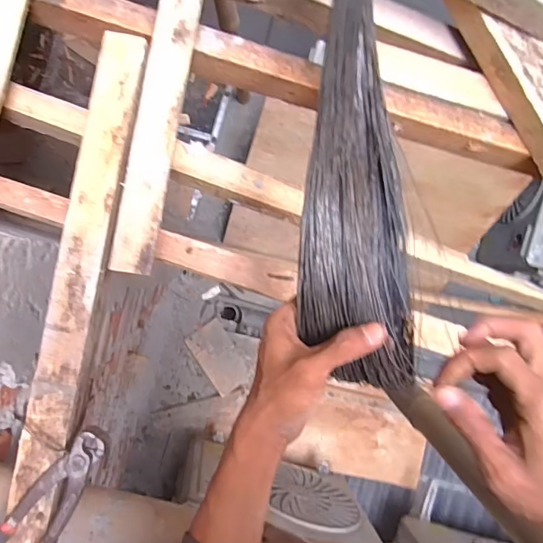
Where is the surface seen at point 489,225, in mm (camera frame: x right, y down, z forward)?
(946, -205, 2038)

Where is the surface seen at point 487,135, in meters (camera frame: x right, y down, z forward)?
(0.225, -0.144, 0.485)

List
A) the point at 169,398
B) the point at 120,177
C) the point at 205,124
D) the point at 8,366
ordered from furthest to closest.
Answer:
1. the point at 205,124
2. the point at 169,398
3. the point at 8,366
4. the point at 120,177

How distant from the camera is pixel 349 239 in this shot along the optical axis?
0.31m

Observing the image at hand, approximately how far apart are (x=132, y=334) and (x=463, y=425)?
3.120ft

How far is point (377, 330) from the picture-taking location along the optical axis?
0.30 m

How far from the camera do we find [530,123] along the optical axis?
1.547ft

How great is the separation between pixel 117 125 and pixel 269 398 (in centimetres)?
26.3

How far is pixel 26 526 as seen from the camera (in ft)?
1.21

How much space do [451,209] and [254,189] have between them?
1850 millimetres

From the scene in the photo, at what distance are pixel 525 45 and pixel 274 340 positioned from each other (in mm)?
388

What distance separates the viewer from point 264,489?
1.034ft

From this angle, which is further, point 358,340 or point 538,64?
point 538,64

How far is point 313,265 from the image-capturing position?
0.31 metres

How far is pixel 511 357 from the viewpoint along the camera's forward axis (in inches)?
11.07

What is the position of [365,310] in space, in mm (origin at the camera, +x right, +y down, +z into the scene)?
(61, 26, 307)

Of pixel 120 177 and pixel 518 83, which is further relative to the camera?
pixel 518 83

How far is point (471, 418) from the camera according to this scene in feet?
0.93

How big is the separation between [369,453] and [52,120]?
1.92 meters

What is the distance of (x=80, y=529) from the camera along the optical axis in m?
0.43

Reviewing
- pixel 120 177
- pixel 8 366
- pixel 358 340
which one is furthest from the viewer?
pixel 8 366

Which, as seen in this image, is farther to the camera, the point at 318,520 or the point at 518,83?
the point at 318,520

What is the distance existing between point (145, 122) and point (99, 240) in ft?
0.36
